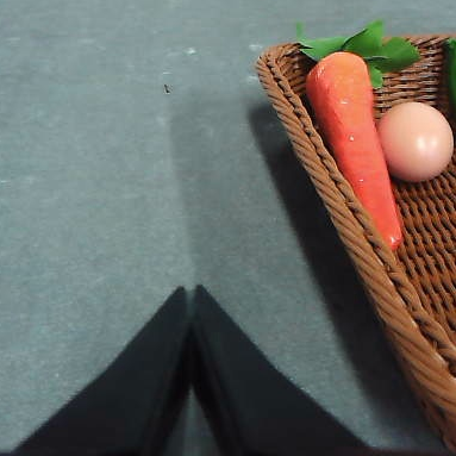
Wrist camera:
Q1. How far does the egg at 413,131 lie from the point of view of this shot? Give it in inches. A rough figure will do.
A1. 13 in

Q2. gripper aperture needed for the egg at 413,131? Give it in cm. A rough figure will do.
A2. 4 cm

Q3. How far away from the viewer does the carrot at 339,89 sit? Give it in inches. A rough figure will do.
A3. 13 in

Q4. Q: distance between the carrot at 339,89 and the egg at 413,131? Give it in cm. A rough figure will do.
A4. 5 cm

